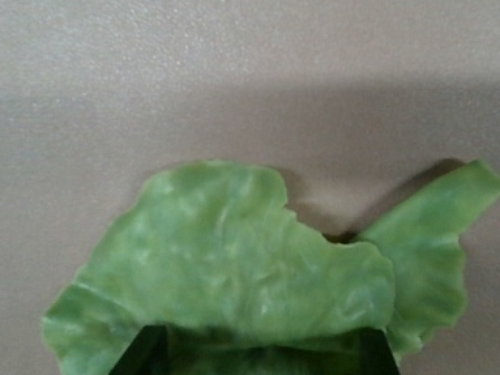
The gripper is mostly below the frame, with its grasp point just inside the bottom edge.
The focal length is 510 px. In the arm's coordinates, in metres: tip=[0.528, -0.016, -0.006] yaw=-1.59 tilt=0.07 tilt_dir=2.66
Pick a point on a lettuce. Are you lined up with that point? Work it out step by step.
Lettuce: pixel (250, 314)
Going straight down, the gripper lands at: (262, 366)
Offset right in the image ≈ -0.001 m
Offset up in the image ≈ 0.026 m
Image right, in the arm's axes = (cos(yaw), sin(yaw)) = (cos(-1.59), sin(-1.59)) = (-0.019, -1.000)
Image up, in the arm's axes = (-sin(yaw), cos(yaw)) = (1.000, -0.019)
Move = offset right * image right + offset up * image up = -0.001 * (-0.019, -1.000) + 0.026 * (1.000, -0.019) = (0.026, 0.001) m
New position = tip + move = (0.528, -0.016) + (0.026, 0.001) = (0.554, -0.015) m
Distance to move = sqrt(0.026^2 + 0.001^2) = 0.026 m
Lined up (within 0.02 m)? 0.026 >= 0.02, so no
